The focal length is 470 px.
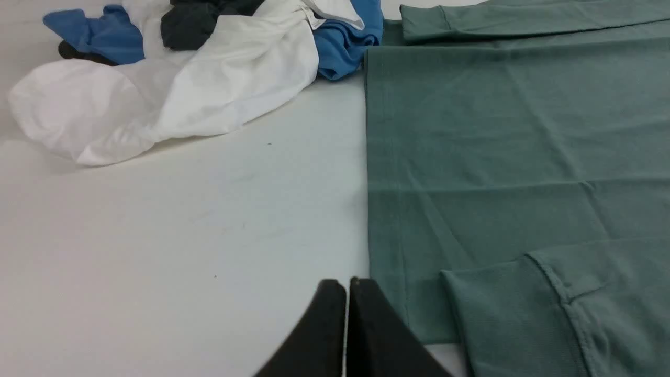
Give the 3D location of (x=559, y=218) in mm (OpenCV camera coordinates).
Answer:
(145, 16, 310)

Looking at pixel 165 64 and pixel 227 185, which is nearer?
pixel 227 185

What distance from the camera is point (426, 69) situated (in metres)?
0.488

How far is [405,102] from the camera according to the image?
17.60 inches

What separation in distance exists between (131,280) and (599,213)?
0.308 metres

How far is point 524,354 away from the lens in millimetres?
240

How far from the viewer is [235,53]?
17.91 inches

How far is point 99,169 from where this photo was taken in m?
0.410

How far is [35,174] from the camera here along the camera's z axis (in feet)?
1.355

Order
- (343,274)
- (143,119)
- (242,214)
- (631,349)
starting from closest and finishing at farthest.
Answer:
(631,349), (343,274), (242,214), (143,119)

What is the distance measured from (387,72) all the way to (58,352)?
376mm

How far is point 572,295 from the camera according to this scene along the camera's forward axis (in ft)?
0.861

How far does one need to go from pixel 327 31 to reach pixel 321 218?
257mm

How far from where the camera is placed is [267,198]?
0.358 m

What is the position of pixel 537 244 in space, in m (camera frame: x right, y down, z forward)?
(0.125, 0.031, 0.296)

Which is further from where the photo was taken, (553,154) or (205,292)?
(553,154)

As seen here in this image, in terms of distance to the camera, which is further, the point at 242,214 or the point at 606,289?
the point at 242,214

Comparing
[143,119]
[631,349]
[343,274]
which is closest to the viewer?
[631,349]

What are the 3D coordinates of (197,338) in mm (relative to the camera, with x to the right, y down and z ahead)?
(-79, 82, 269)

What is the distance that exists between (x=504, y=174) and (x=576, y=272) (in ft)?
0.317

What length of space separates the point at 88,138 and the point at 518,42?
0.450 m

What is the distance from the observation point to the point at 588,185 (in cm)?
32.5

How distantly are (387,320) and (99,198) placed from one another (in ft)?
1.147
